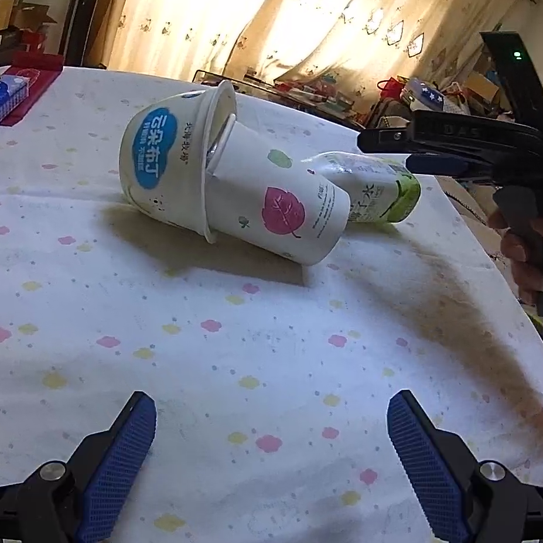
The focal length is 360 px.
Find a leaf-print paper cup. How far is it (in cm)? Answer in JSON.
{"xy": [277, 202], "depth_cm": 17.8}
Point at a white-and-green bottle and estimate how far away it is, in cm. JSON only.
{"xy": [382, 191], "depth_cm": 28.2}
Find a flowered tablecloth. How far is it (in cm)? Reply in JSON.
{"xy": [36, 301], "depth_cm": 13.9}
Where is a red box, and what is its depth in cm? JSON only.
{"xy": [33, 82], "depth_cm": 25.8}
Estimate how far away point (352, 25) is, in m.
2.036
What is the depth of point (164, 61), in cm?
217.7
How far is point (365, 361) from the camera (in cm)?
19.2
